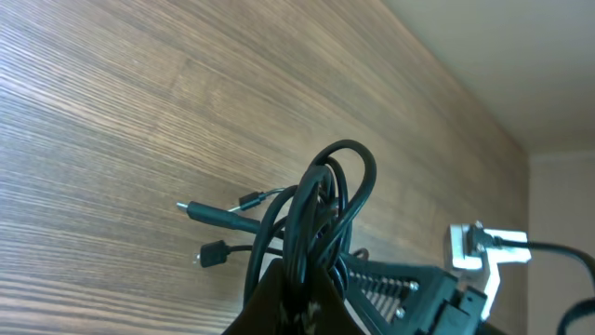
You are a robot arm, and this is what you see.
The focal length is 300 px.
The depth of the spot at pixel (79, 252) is 234 mm.
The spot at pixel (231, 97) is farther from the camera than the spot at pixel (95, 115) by 77 mm.
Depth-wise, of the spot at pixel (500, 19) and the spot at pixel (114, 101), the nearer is the spot at pixel (114, 101).
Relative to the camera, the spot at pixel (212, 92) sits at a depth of 314 mm.
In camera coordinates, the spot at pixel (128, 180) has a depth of 260 mm.
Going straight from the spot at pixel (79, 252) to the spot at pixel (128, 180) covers 66 mm.
